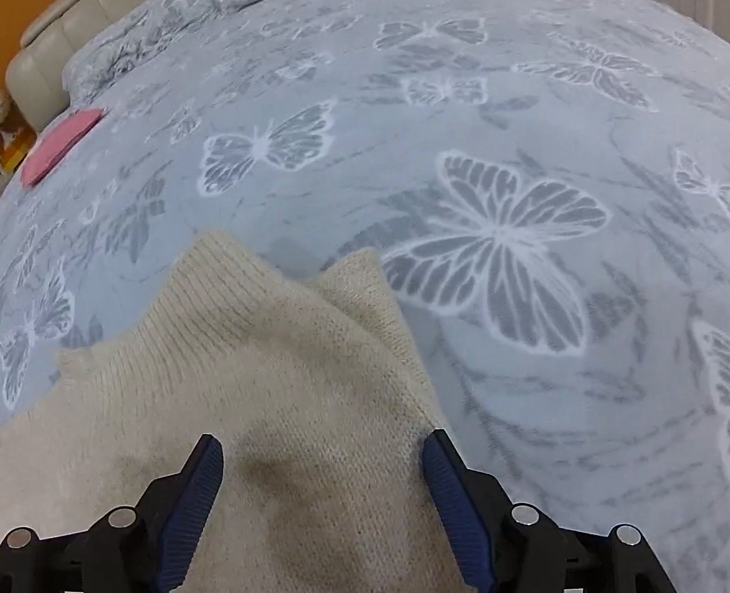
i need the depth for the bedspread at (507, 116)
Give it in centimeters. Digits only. 23.9
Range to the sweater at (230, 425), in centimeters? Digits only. 14.7
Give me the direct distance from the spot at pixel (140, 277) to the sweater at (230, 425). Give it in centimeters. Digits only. 15.9
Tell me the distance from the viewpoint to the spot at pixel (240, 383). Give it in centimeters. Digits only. 15.4
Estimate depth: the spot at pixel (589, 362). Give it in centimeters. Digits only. 13.8
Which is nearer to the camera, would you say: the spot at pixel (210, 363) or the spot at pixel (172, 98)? spot at pixel (210, 363)
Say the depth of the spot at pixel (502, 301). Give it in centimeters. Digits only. 16.3
